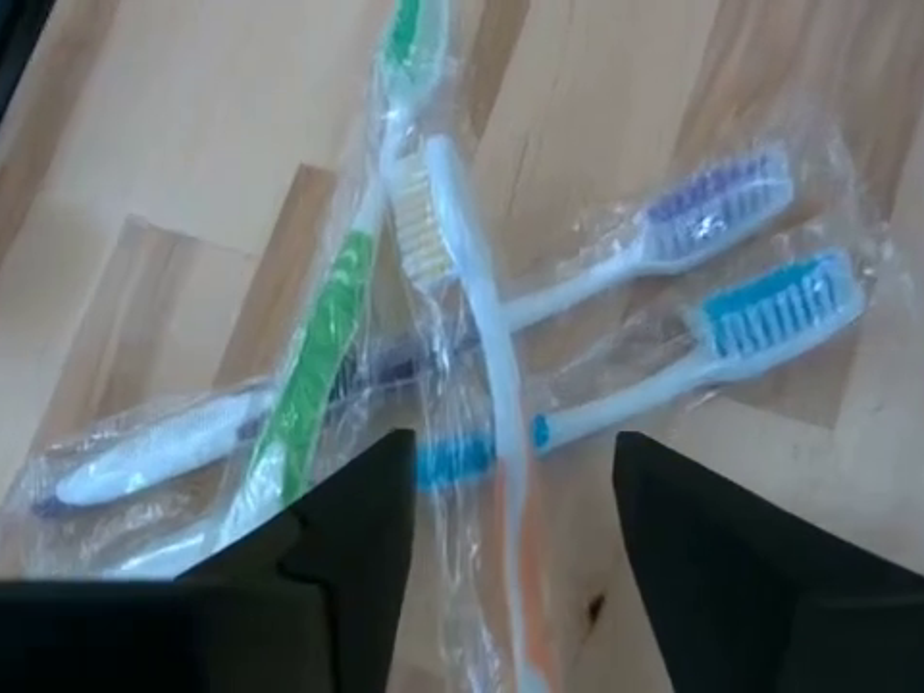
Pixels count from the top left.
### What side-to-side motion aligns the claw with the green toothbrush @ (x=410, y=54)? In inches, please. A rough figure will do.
The lateral move that lines the hand up with the green toothbrush @ (x=410, y=54) is 1 in left.

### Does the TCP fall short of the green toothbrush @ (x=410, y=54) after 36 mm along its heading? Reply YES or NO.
YES

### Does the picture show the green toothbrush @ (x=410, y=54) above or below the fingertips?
The green toothbrush @ (x=410, y=54) appears above the fingertips in the picture.

